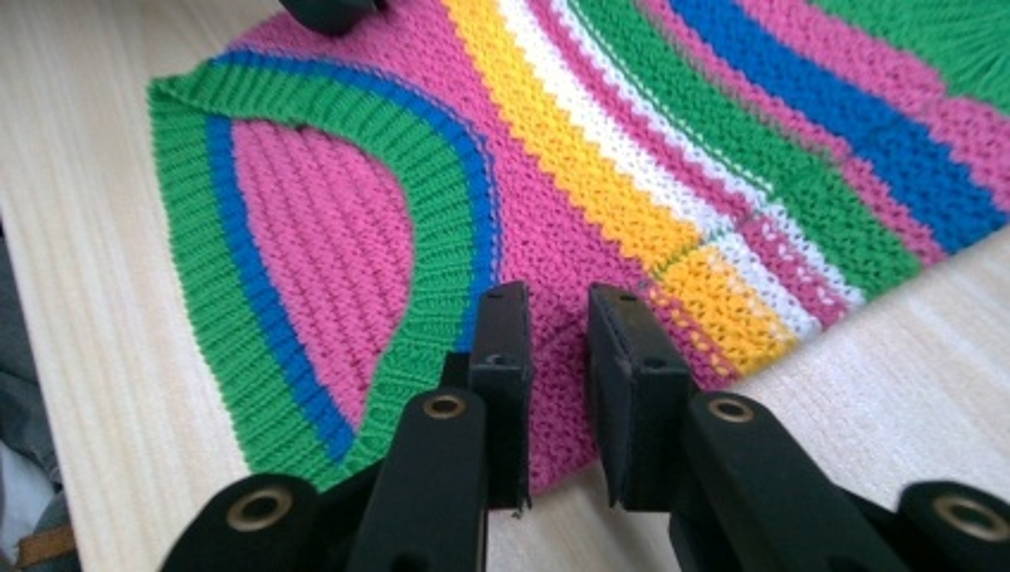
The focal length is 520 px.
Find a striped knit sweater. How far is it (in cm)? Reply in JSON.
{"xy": [727, 156], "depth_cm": 10.3}
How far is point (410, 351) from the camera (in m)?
0.10
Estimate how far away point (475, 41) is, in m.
0.14
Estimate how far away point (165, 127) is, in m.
0.16
